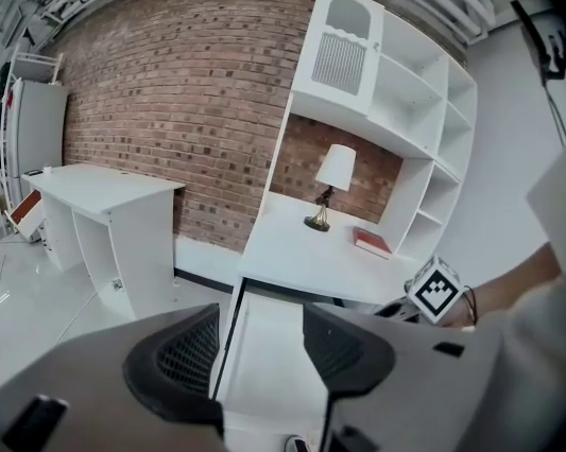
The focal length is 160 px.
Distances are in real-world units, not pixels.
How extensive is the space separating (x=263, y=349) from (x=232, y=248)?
0.80m

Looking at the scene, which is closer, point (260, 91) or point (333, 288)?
point (333, 288)

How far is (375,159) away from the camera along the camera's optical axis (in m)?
0.87

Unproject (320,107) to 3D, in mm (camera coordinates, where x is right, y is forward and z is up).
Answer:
(163, 568, 481)

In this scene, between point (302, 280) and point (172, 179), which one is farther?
point (172, 179)

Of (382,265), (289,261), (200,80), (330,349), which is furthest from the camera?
(200,80)

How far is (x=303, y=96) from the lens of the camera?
0.50 meters

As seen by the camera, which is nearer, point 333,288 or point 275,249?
point 333,288

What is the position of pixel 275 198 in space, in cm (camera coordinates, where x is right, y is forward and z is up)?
(-3.9, 86.5, 14.8)

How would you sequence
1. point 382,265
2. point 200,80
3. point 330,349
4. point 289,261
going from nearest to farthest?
point 330,349, point 289,261, point 382,265, point 200,80

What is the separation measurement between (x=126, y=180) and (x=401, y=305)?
1271 mm

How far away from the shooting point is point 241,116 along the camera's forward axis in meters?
0.77

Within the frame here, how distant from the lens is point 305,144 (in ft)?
2.75

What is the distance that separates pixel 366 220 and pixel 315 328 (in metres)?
1.08

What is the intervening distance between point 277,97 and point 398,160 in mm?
815

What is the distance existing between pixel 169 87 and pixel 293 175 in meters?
0.97

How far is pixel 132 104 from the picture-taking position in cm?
65.3

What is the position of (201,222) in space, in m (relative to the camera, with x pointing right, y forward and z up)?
(-0.551, 1.000, 0.025)

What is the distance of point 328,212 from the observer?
0.91 m

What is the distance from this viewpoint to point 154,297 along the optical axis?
81.4 centimetres

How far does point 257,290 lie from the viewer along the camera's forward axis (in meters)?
0.53

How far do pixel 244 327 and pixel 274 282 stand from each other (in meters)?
0.19

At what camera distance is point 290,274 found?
37.9 cm
